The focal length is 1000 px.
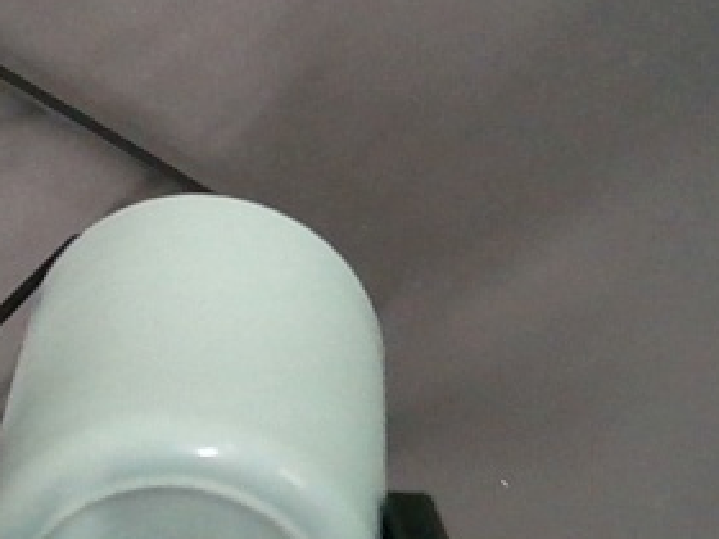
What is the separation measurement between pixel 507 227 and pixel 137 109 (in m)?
0.113

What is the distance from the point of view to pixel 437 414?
0.317 m

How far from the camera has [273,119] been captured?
27.7 cm

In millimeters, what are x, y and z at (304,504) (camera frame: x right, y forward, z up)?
(-7, 130, -30)

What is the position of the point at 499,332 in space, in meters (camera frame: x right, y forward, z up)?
(0.041, 0.311, -0.019)

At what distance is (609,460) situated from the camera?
0.334 m

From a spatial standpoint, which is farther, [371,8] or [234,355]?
[371,8]

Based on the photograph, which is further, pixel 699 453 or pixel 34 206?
pixel 699 453

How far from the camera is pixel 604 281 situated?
0.312 m

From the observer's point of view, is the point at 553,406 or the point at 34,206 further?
the point at 553,406

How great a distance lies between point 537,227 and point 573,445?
0.245ft

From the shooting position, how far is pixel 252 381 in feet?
0.462

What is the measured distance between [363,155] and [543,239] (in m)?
0.061

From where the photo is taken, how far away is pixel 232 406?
0.134m

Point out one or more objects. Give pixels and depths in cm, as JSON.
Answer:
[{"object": "pale green cup", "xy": [181, 491], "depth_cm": 12.7}]

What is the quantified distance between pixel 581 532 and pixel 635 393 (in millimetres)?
51

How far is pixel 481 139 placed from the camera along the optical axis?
29.0cm

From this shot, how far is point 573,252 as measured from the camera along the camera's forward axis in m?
0.308
